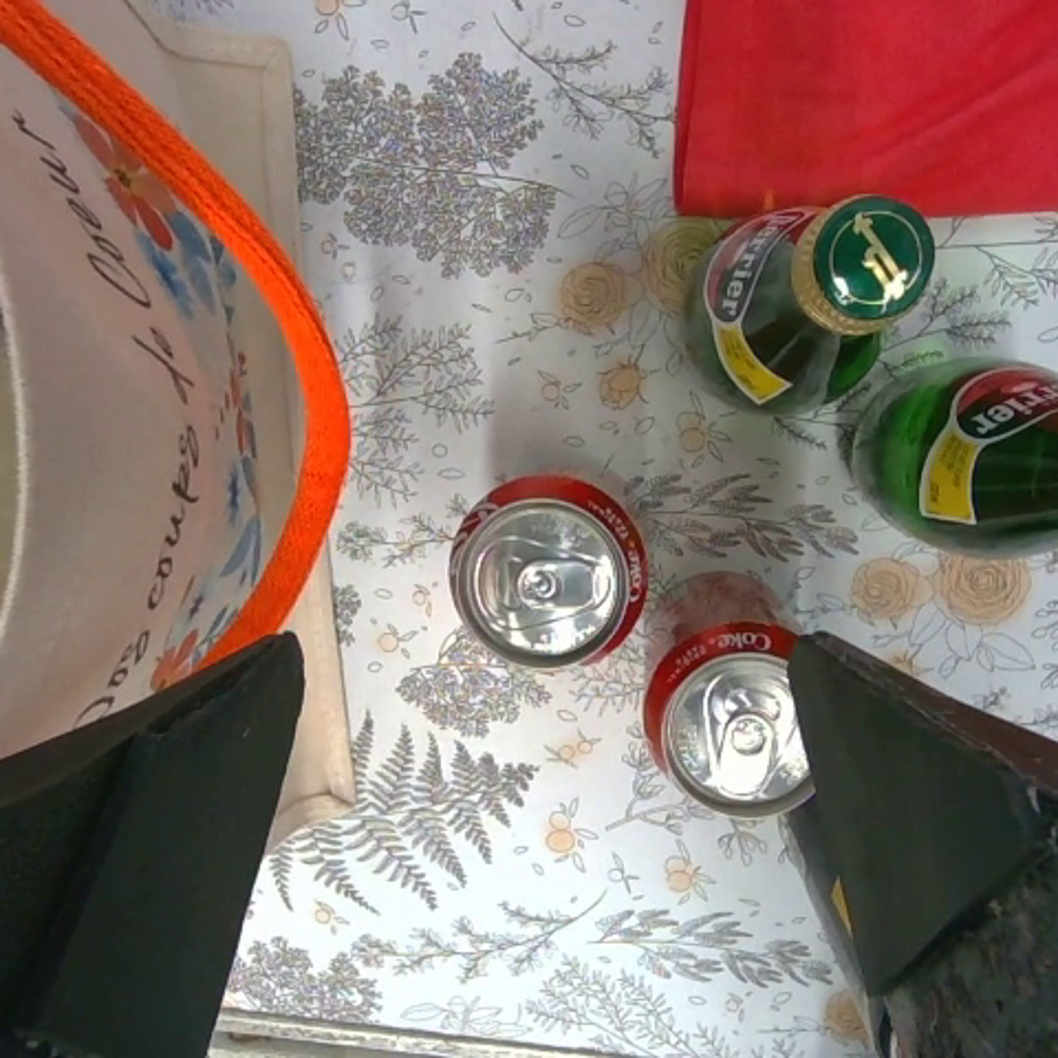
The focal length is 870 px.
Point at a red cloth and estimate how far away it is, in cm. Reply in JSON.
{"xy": [942, 104], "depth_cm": 32.8}
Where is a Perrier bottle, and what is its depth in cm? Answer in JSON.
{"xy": [990, 457], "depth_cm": 23.7}
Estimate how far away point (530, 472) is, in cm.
37.9
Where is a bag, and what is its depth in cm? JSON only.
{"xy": [98, 461], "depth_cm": 17.3}
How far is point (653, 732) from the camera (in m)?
0.277
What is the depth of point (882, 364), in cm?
35.8
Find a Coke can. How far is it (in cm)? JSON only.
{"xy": [721, 710], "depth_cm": 26.8}
